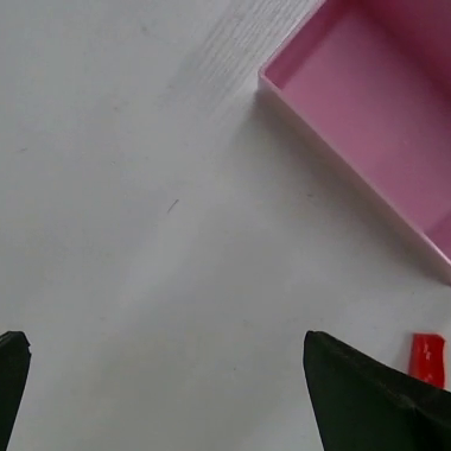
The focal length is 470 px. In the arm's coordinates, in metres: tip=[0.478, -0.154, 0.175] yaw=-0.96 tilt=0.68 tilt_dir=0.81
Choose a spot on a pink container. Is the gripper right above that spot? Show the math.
Pink container: at (420, 94)
Going straight down, the gripper lands at: (209, 265)
Gap right in the image ≈ 0.115 m
Gap up in the image ≈ 0.098 m
Image right, in the arm's axes = (cos(yaw), sin(yaw)) = (cos(-0.96), sin(-0.96)) = (0.574, -0.819)
Image up, in the arm's axes = (-sin(yaw), cos(yaw)) = (0.819, 0.574)
Move = gap right × image right + gap up × image up = 0.115 × (0.574, -0.819) + 0.098 × (0.819, 0.574) = (0.146, -0.038) m
Target = tip + move = (0.478, -0.154) + (0.146, -0.038) = (0.624, -0.192) m
Distance to move = √(0.146² + (-0.038)²) = 0.151 m
Lined up (within 0.02 m)? 0.151 ≥ 0.02, so no
